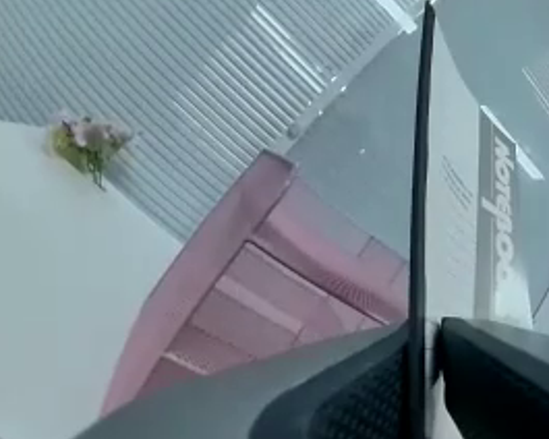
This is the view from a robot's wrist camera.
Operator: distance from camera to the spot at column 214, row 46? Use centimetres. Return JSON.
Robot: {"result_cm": 73.2}
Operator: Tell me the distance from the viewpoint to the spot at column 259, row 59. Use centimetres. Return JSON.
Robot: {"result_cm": 73.9}
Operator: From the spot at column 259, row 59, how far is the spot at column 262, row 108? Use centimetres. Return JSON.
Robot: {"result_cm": 12.3}
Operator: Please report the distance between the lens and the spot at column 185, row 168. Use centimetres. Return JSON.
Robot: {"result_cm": 79.0}
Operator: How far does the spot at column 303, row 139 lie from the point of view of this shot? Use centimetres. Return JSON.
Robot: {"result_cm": 77.1}
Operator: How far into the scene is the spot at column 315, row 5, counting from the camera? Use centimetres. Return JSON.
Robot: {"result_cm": 71.3}
